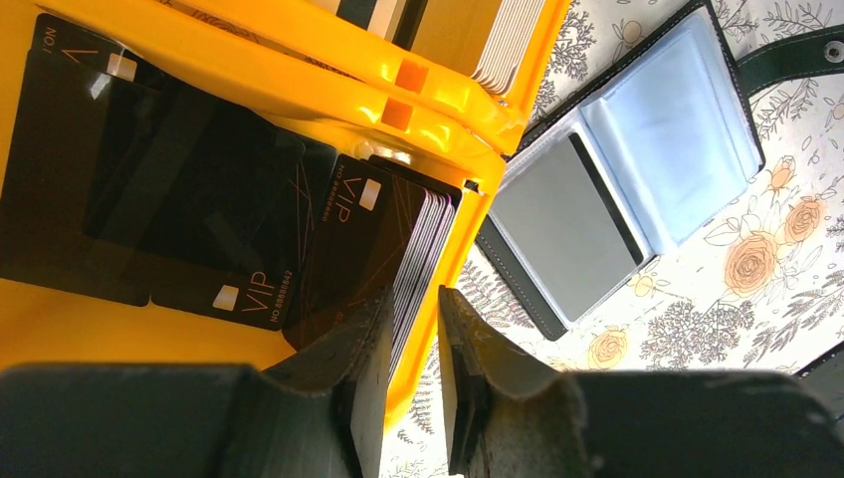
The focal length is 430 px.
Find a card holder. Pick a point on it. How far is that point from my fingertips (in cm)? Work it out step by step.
Where the fingertips would meet: pixel (417, 297), depth ≈ 14.9 cm
Card holder: pixel (640, 158), depth ≈ 20.9 cm
Ahead = object depth − fingertip depth = 20.9 − 14.9 = 6.0 cm
Right of the fingertips ≈ 10.9 cm
Down from the fingertips ≈ -6.0 cm
Distance = √(ahead² + right² + down²) = √(6.0² + 10.9² + (-6.0)²) = 13.8 cm
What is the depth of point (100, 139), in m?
0.153
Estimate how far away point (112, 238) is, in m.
0.166
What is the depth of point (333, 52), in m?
0.100
